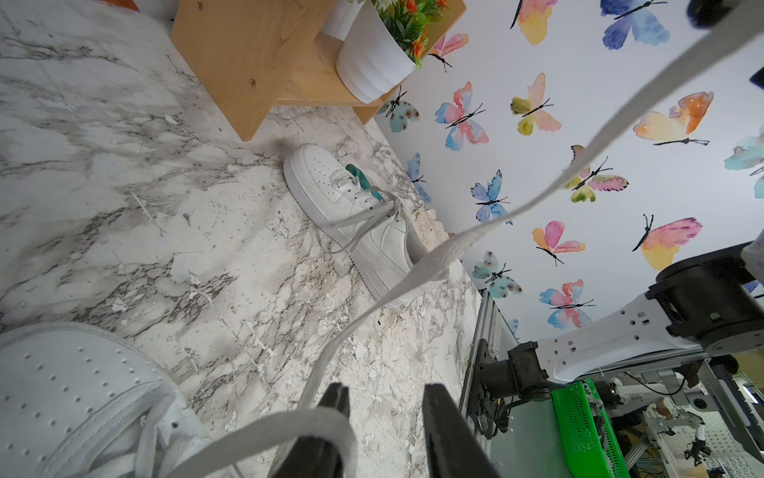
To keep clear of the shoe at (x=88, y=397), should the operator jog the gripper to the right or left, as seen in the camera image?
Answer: right
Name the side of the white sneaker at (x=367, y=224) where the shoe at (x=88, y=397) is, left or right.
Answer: left
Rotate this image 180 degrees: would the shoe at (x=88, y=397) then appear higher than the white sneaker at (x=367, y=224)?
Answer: yes
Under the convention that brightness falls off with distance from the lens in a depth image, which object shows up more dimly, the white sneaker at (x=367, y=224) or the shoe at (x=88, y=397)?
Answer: the white sneaker
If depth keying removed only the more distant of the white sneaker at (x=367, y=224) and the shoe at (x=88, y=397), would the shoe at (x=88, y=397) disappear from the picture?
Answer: no
